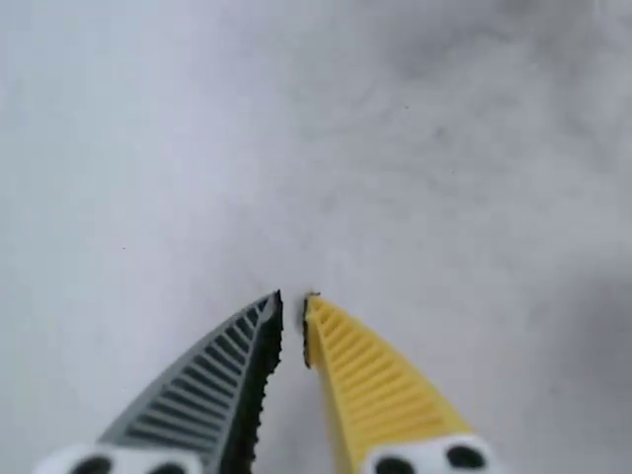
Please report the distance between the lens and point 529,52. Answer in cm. 14.2cm
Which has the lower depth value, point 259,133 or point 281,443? Point 281,443
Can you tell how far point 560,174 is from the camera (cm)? 13.2cm
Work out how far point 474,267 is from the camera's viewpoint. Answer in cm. 13.9cm
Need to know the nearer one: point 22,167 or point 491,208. Point 491,208
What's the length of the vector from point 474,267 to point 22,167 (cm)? 28.7cm
